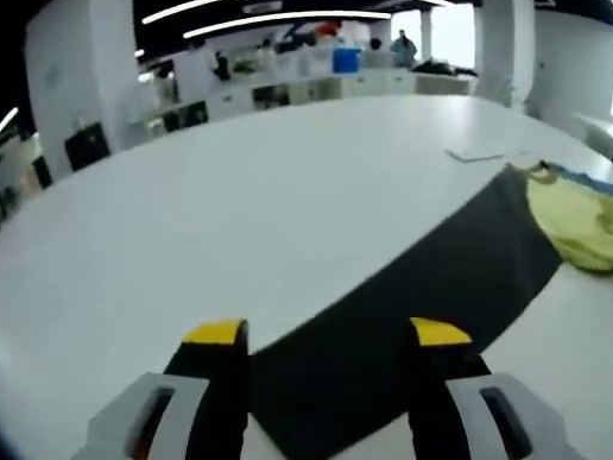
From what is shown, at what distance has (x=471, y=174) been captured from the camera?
318 millimetres

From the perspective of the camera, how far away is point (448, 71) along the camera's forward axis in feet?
6.733

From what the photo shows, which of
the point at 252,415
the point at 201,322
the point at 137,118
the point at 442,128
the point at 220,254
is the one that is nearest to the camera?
the point at 252,415

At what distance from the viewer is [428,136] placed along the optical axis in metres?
0.453

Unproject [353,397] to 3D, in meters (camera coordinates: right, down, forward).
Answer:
(0.027, 0.104, 0.129)

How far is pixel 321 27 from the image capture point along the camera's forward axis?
488.5 centimetres

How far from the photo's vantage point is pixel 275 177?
36.9 centimetres

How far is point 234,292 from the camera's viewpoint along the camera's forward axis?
8.22 inches

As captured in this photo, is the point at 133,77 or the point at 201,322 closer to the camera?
the point at 201,322

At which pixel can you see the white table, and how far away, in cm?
[208,216], 30.7 cm

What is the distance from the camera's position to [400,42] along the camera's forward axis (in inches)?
142.15

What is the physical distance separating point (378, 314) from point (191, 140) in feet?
2.166

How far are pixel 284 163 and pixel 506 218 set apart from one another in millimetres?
337

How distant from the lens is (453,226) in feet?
0.771

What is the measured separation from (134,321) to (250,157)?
345mm

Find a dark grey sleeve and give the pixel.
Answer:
(410,312)

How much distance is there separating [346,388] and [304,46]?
8.100ft

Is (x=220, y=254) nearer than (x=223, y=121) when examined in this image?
Yes

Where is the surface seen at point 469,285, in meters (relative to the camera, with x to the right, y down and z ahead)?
(0.134, 0.049, 0.175)
